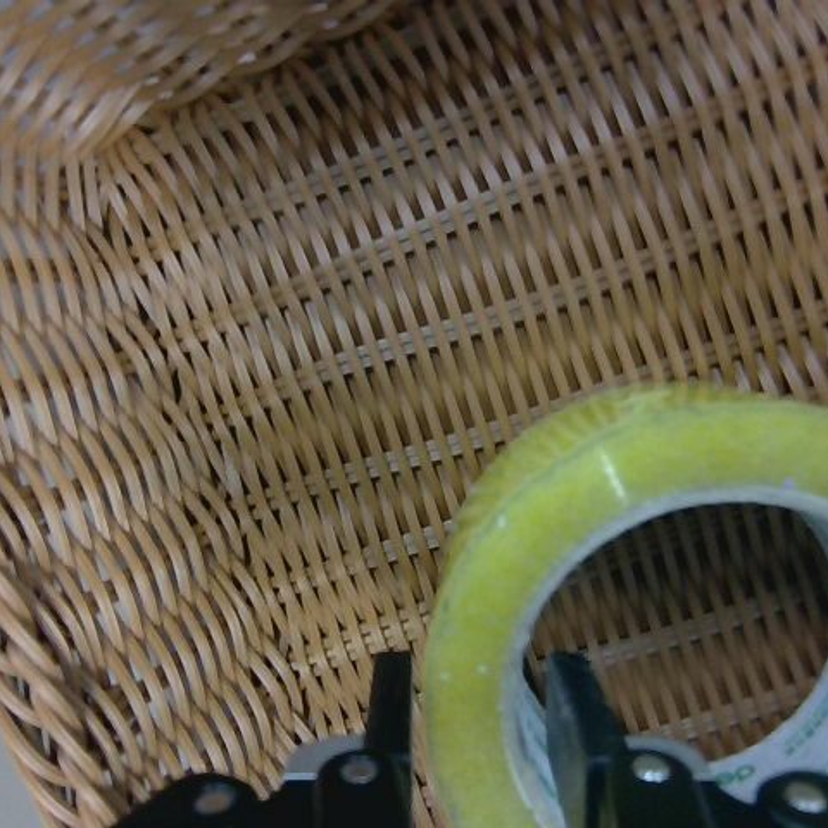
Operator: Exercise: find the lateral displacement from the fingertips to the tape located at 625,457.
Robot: 0.025 metres right
